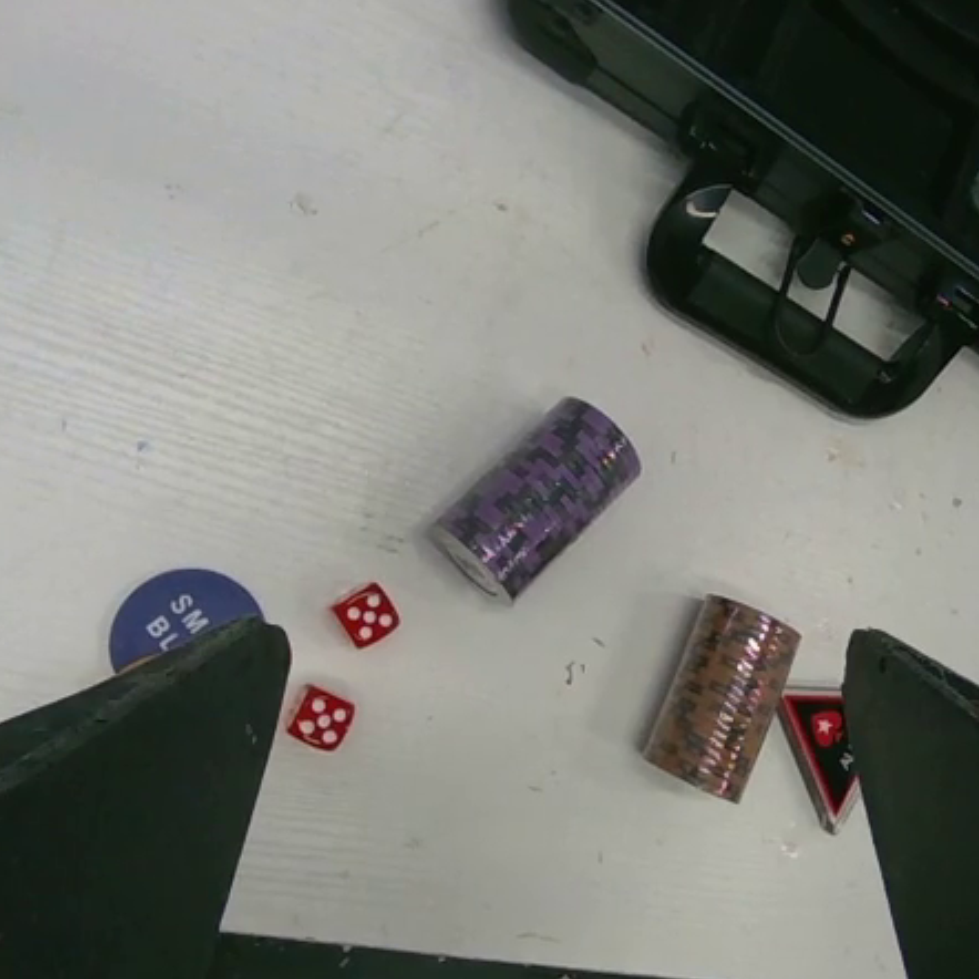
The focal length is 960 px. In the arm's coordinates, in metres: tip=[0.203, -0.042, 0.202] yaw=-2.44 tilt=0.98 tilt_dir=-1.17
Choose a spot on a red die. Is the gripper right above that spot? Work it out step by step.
Red die: at (366, 612)
Where the gripper would land: (356, 597)
Error right in the image ≈ 0.004 m
Error up in the image ≈ -0.005 m
Image right, in the arm's axes = (cos(yaw), sin(yaw)) = (cos(-2.44), sin(-2.44)) = (-0.764, -0.645)
Image up, in the arm's axes = (-sin(yaw), cos(yaw)) = (0.645, -0.764)
Move = error right * image right + error up * image up = 0.004 * (-0.764, -0.645) + (-0.005) * (0.645, -0.764) = (-0.006, 0.001) m
Target = tip + move = (0.203, -0.042) + (-0.006, 0.001) = (0.197, -0.041) m
Length of the move = sqrt((-0.006)^2 + 0.001^2) = 0.006 m
Lined up (within 0.02 m)? 0.006 < 0.02, so yes
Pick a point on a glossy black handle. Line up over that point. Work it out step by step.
Glossy black handle: at (705, 284)
Where the gripper would land: (356, 597)
Error right in the image ≈ 0.126 m
Error up in the image ≈ 0.118 m
Image right, in the arm's axes = (cos(yaw), sin(yaw)) = (cos(-2.44), sin(-2.44)) = (-0.764, -0.645)
Image up, in the arm's axes = (-sin(yaw), cos(yaw)) = (0.645, -0.764)
Move = error right * image right + error up * image up = 0.126 * (-0.764, -0.645) + 0.118 * (0.645, -0.764) = (-0.020, -0.171) m
Target = tip + move = (0.203, -0.042) + (-0.020, -0.171) = (0.183, -0.213) m
Length of the move = sqrt((-0.020)^2 + (-0.171)^2) = 0.172 m
Already lined up (within 0.02 m)? 0.172 >= 0.02, so no
